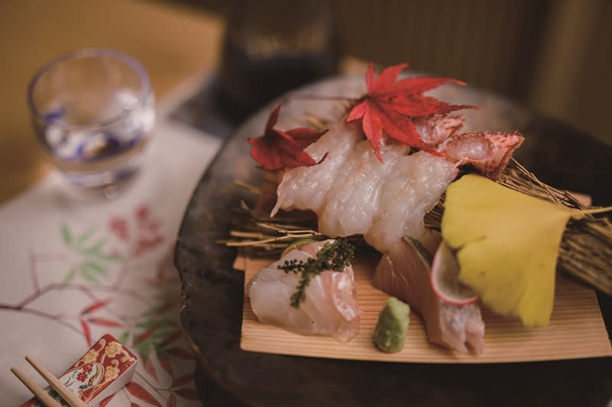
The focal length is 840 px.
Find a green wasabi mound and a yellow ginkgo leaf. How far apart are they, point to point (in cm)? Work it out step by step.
Green wasabi mound: at (392, 326), depth ≈ 32.8 cm
Yellow ginkgo leaf: at (506, 246), depth ≈ 32.5 cm
Offset across the image ≈ 5.4 cm
Depth offset = 32.8 - 32.5 = 0.3 cm
Total distance = √(offset across the image² + depth offset²) = √(5.4² + 0.3²) = 5.4 cm
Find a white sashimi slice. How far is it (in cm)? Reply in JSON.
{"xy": [317, 305], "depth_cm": 33.6}
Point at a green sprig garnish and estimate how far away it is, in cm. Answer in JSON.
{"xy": [317, 266], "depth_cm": 33.8}
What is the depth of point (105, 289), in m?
0.405
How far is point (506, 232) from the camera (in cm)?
32.7
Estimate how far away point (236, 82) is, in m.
0.500
